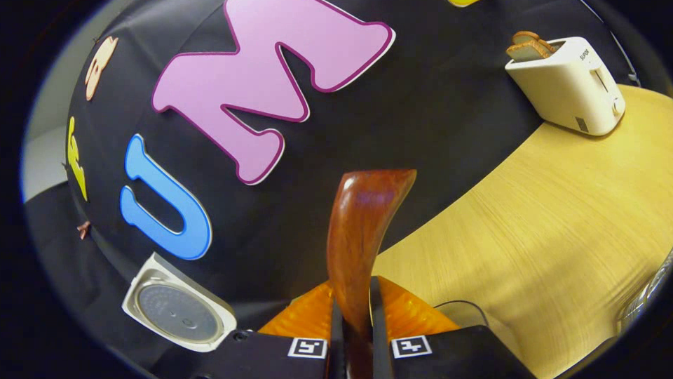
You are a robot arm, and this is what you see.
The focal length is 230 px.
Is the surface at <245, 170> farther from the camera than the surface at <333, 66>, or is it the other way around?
surface at <245, 170>
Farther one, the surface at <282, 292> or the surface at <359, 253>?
surface at <282, 292>
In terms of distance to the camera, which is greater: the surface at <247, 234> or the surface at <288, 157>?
surface at <247, 234>
